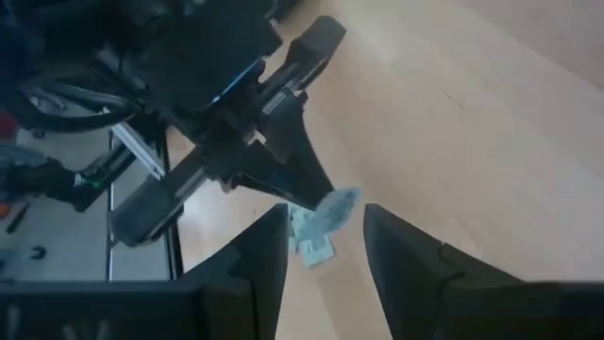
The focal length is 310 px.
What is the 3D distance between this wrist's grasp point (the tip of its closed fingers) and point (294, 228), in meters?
0.232

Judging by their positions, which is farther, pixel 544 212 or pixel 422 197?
pixel 422 197

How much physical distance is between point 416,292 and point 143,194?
0.146 m

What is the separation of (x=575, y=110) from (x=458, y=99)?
0.281 ft

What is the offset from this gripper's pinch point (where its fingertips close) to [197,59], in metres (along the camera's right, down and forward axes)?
(-0.058, -0.069, 0.032)

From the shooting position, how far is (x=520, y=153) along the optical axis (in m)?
0.244

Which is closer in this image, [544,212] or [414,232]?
[414,232]

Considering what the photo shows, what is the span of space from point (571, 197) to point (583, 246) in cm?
3.4

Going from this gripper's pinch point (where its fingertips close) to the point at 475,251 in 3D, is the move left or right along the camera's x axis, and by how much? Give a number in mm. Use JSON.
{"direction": "right", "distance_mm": 126}

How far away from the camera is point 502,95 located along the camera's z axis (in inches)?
10.52

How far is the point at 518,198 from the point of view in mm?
234

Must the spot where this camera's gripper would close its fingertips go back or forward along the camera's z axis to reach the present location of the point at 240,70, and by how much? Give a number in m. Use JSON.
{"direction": "forward", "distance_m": 0.035}

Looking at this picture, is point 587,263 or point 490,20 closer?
point 587,263

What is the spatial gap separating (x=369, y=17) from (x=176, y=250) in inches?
16.46

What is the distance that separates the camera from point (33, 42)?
0.131 meters

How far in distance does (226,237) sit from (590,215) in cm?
35.7

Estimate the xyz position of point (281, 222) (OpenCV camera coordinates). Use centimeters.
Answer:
(-0.5, 1.5, 8.9)

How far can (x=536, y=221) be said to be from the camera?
8.75 inches

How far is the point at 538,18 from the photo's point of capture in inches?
10.75

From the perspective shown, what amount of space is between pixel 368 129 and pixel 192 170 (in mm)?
210

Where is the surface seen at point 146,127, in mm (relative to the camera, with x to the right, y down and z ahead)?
(-284, -78, 564)

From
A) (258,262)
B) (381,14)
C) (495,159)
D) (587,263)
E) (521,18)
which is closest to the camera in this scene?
(258,262)

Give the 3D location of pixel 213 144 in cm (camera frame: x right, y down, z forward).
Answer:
(-5.1, -1.4, 17.9)

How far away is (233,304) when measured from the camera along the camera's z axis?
4.8cm

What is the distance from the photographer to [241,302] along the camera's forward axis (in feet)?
0.169

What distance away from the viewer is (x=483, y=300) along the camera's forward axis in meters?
0.051

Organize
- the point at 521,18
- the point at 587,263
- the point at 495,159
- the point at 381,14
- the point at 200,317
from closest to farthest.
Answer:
the point at 200,317 → the point at 587,263 → the point at 495,159 → the point at 521,18 → the point at 381,14
